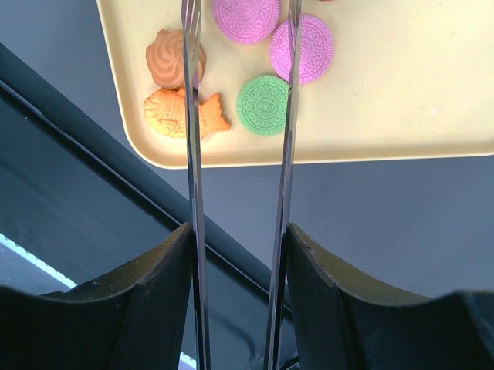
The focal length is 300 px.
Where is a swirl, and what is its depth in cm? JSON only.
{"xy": [165, 52], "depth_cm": 20.6}
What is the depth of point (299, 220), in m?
0.272
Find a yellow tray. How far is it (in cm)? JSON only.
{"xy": [405, 92], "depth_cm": 22.2}
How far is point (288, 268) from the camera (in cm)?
13.2
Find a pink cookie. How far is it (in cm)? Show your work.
Pixel: (245, 21)
Edges: (215, 21), (278, 21)
Size in the image = 278 − 215 = 63 px
True size ≈ 4.1 cm
Distance from the camera = focal length × true size ÷ size in the image = 300 × 4.1 ÷ 63 = 19.5 cm
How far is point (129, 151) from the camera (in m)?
0.260
